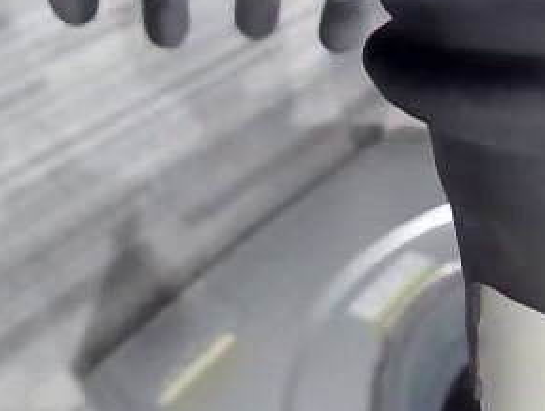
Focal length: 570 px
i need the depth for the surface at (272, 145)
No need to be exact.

80 centimeters.

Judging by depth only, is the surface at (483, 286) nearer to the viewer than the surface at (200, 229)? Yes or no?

Yes.

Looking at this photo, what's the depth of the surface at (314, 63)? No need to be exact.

82 centimeters.

